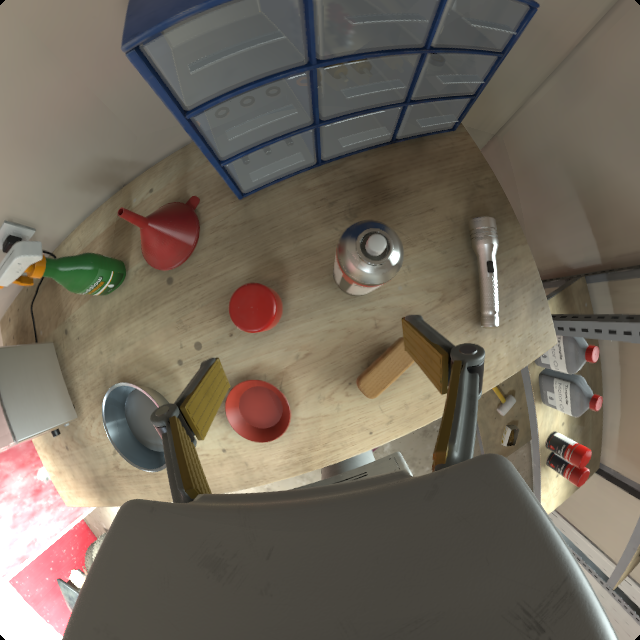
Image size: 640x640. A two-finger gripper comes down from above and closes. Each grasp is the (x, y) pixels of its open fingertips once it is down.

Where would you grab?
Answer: [[255, 338], [262, 277]]

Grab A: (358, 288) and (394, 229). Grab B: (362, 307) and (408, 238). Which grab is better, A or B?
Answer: A

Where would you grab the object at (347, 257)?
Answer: [[344, 289], [389, 217]]

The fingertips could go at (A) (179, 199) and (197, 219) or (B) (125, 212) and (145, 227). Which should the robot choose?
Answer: B

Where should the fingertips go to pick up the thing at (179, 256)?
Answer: [[134, 232], [144, 208]]

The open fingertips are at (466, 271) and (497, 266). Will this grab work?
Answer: Yes

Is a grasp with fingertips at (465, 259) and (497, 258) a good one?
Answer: Yes

